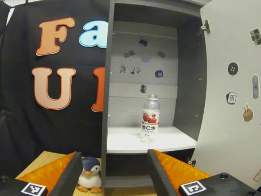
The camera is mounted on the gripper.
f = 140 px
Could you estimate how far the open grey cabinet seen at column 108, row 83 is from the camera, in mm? 395 millimetres
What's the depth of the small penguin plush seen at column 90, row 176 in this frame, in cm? 52.4 centimetres
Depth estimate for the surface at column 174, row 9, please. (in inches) 16.6 inches
